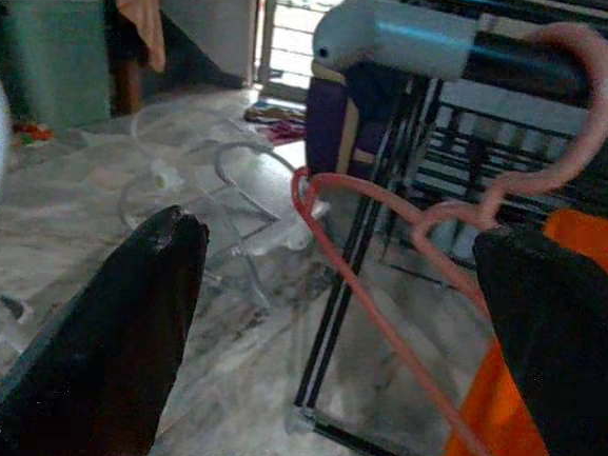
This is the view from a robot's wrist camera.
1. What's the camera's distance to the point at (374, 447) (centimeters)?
Roughly 81.2 cm
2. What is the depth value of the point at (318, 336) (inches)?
Roughly 31.6 in
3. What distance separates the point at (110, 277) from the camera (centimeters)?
Roughly 6.8 cm
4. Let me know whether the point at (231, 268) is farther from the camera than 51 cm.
Yes
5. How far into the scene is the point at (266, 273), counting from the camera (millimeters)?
Roughly 1234 mm
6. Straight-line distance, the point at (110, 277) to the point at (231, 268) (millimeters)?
Roughly 1177 mm
